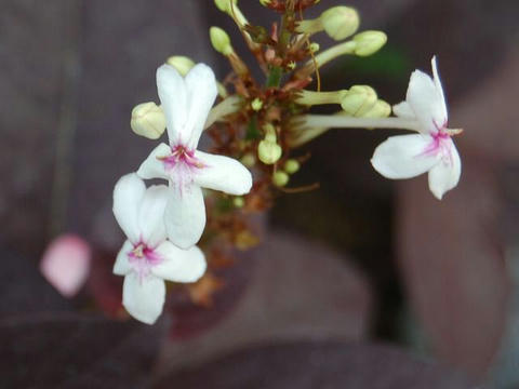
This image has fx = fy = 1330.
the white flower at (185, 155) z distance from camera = 18.2 centimetres
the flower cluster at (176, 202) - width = 1.8 centimetres
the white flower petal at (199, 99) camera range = 18.0 centimetres
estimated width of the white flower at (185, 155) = 1.4 centimetres
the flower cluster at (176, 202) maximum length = 3.6 centimetres
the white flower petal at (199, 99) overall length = 1.2 centimetres
